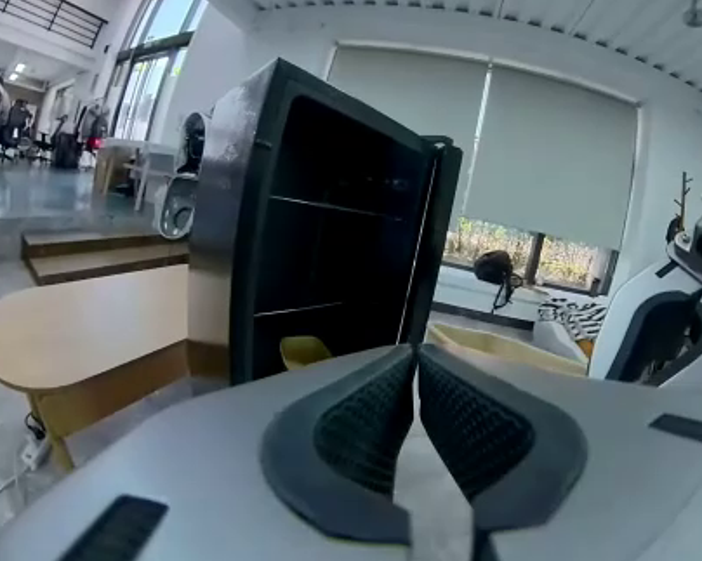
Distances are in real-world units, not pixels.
the spot at pixel [190, 316] to the spot at pixel [548, 117] straight line	2.68 meters.
camera range to the spot at pixel [579, 224]	1.72 meters.
the spot at pixel [476, 68] distance from lens	1.64 meters.
the spot at pixel [548, 117] distance from lens	1.55 meters.
